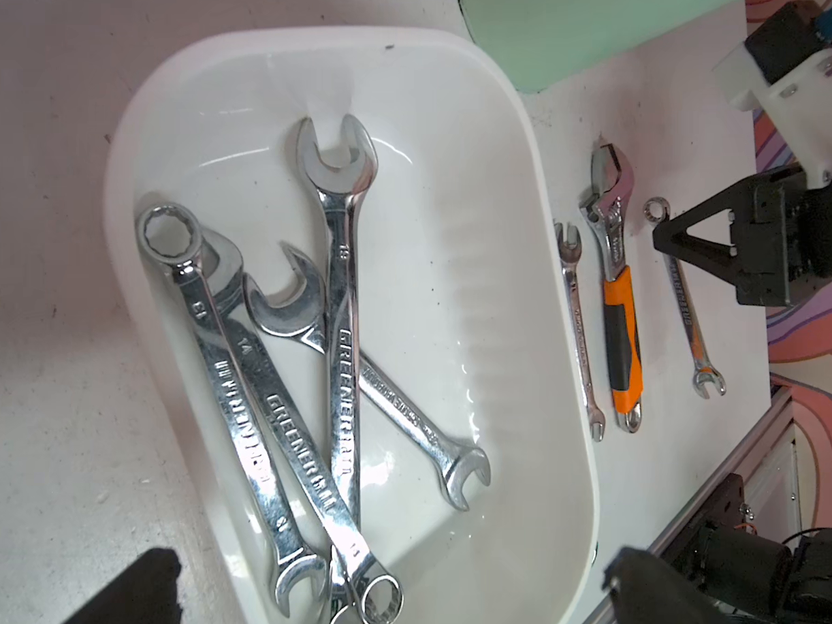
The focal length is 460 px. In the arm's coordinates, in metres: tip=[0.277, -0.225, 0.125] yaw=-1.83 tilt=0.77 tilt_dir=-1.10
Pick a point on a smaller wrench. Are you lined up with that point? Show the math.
Smaller wrench: pixel (300, 565)
Where the gripper would land if lowered straight down: (236, 457)
Error right in the picture ≈ 0.029 m
Error up in the picture ≈ -0.050 m
Picture right, in the arm's axes = (cos(yaw), sin(yaw)) = (cos(-1.83), sin(-1.83)) = (-0.256, -0.967)
Picture up, in the arm's axes = (-sin(yaw), cos(yaw)) = (0.967, -0.256)
Move = error right × picture right + error up × picture up = 0.029 × (-0.256, -0.967) + (-0.050) × (0.967, -0.256) = (-0.056, -0.015) m
New position = tip + move = (0.277, -0.225) + (-0.056, -0.015) = (0.221, -0.240) m
Length of the move = √((-0.056)² + (-0.015)²) = 0.058 m
Lined up (within 0.02 m)? 0.058 ≥ 0.02, so no
